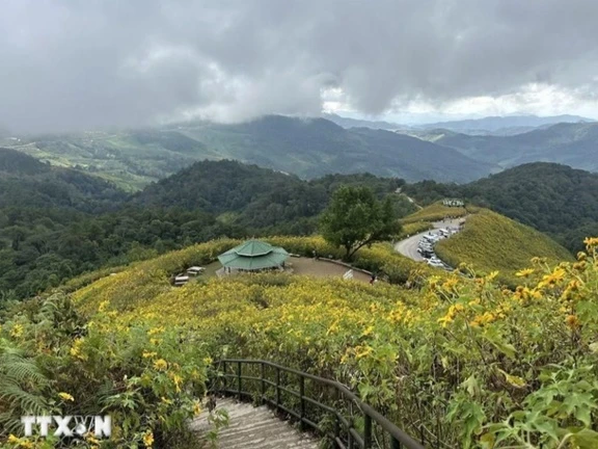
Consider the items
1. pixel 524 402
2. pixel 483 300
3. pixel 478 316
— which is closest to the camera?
pixel 524 402

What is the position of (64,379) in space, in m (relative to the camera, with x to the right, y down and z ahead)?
(-1.60, 1.06, 3.23)

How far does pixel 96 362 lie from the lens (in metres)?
3.38

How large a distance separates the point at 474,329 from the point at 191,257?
2370 centimetres

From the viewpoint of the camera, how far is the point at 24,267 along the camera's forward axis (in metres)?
55.9

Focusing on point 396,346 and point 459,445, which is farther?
point 396,346

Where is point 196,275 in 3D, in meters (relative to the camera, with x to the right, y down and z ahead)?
(-4.88, 2.46, 22.55)

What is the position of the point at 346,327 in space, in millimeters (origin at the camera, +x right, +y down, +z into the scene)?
(573, 1255, 5751)

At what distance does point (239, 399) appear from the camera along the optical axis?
25.0 ft

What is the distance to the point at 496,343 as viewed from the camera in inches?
76.3

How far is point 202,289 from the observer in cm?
1642

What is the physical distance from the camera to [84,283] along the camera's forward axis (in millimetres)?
27032

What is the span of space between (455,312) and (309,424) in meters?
3.38

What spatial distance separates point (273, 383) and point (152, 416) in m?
3.00

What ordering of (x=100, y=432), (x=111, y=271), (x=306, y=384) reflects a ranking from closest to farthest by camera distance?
(x=100, y=432), (x=306, y=384), (x=111, y=271)

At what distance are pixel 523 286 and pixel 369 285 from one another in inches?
626

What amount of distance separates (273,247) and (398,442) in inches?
858

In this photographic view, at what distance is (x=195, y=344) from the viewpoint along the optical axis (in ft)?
19.0

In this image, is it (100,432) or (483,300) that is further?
(100,432)

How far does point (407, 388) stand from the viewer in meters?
2.77

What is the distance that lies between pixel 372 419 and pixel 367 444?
21cm

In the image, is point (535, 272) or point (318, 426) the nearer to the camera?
point (535, 272)

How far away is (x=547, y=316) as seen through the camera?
7.87 feet
